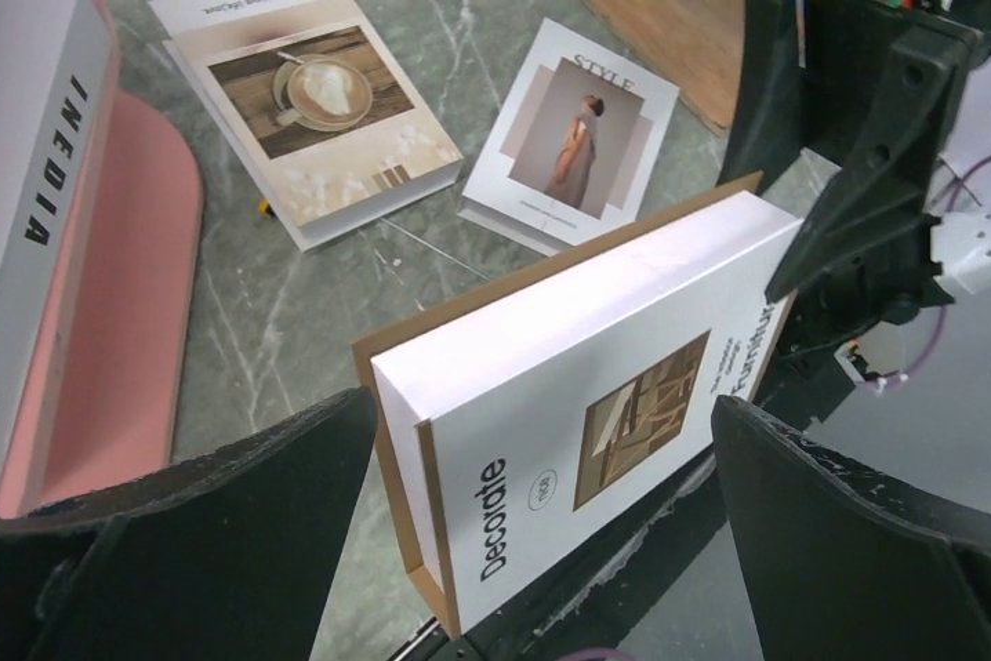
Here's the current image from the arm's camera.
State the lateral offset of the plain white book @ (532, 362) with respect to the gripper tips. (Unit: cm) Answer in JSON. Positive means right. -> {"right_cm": -0.5}
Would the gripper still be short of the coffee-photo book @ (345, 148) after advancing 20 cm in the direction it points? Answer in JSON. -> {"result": true}
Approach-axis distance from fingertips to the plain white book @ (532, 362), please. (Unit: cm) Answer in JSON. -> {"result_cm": 3.5}
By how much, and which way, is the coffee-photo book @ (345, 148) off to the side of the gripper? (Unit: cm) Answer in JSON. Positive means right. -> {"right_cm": -17.8}
